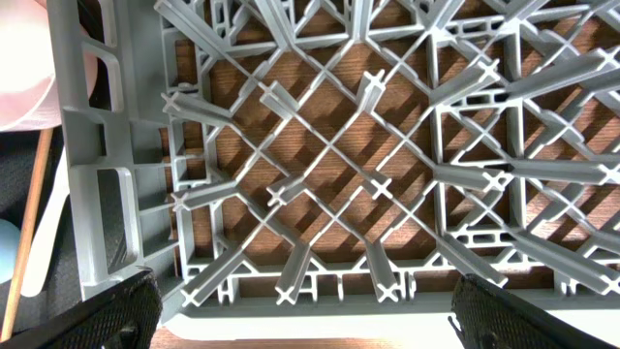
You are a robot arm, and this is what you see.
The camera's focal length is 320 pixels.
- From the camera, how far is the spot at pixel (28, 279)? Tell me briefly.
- Close to 27.6cm.
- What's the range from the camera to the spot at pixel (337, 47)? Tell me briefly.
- About 24.1cm from the camera.
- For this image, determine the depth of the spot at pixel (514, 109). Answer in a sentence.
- It's about 22.0cm away.
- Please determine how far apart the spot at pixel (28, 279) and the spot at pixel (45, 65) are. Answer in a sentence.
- It's about 18.7cm.
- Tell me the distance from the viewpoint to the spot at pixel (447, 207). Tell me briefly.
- About 24.0cm from the camera.
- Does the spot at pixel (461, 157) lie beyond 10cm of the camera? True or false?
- true
